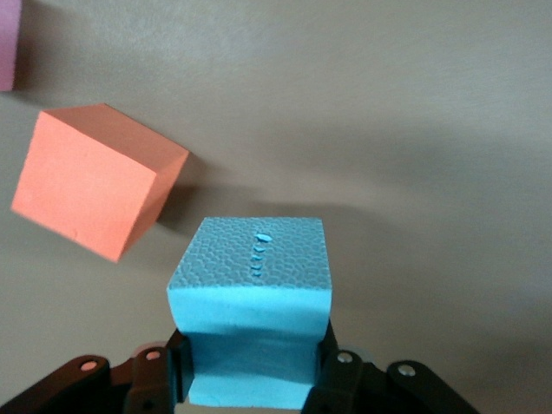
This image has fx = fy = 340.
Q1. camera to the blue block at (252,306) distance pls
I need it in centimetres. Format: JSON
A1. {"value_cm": 11.9}

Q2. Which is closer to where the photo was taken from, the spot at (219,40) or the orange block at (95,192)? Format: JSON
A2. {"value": "orange block at (95,192)"}

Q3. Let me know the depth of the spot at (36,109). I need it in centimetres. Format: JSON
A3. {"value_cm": 22.1}

